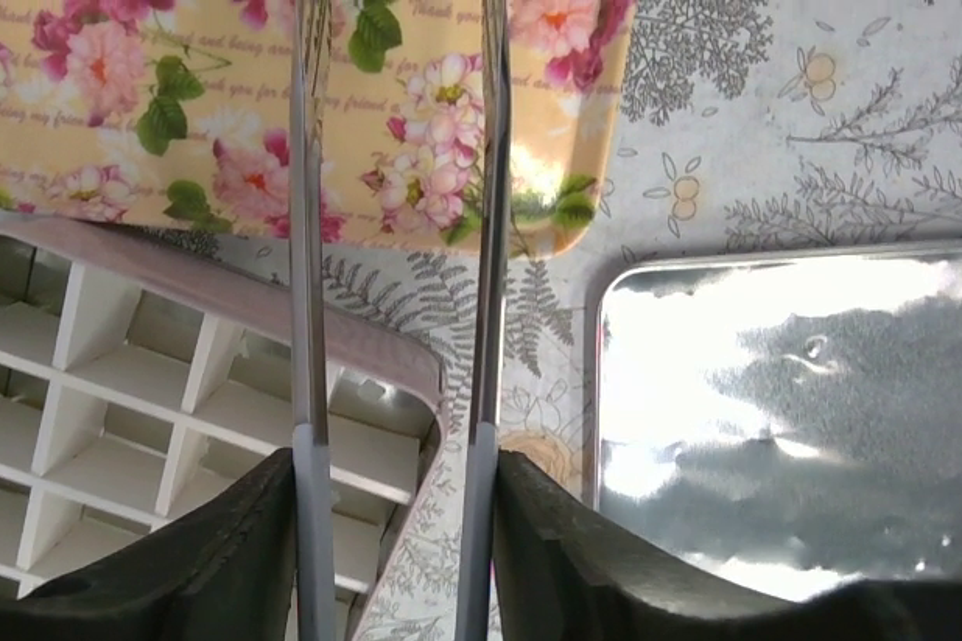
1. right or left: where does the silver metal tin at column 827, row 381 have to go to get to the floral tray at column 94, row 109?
Left
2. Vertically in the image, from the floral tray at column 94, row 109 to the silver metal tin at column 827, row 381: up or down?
Down
